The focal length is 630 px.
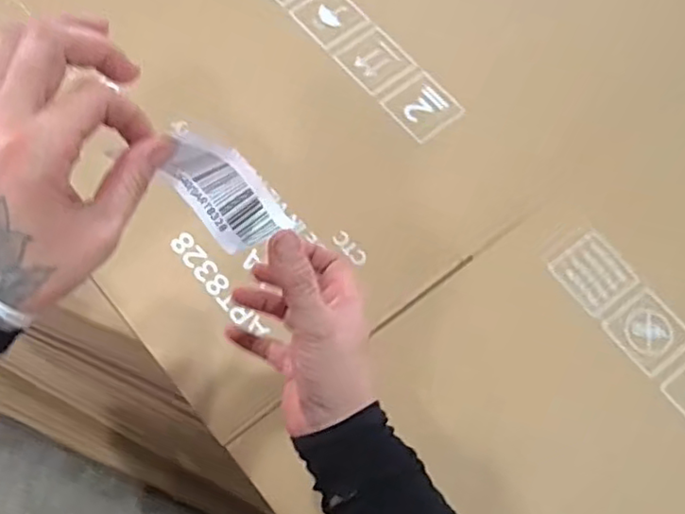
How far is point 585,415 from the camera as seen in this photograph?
61.2 cm

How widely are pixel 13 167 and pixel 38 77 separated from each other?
4.3 cm

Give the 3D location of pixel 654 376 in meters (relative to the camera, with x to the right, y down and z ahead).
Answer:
(0.270, 0.115, 0.627)

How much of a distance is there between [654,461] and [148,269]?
1.598 ft

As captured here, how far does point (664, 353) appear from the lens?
642 millimetres

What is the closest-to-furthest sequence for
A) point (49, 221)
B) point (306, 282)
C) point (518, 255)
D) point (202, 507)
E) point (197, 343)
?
1. point (49, 221)
2. point (306, 282)
3. point (197, 343)
4. point (518, 255)
5. point (202, 507)

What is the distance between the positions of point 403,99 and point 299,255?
39.8 cm

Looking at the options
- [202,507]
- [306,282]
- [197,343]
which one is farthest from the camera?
[202,507]

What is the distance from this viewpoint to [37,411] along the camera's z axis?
1.234 meters

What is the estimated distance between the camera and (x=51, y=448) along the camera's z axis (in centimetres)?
131.2

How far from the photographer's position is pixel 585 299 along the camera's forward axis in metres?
0.649

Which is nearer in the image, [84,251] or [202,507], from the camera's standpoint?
[84,251]

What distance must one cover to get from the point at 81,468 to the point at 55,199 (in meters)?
1.271

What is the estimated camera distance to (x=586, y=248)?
26.34 inches

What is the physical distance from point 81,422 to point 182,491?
0.277 meters

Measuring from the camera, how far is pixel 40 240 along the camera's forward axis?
26.1 cm

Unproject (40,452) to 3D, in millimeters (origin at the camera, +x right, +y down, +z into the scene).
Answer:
(-708, 454, 1314)

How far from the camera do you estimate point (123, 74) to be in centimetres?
30.1

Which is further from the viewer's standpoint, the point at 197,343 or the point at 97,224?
the point at 197,343

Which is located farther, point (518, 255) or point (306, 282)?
point (518, 255)

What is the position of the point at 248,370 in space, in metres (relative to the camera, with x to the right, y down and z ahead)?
(-0.087, 0.104, 0.557)

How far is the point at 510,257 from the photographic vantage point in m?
0.650

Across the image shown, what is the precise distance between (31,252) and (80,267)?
0.083 ft
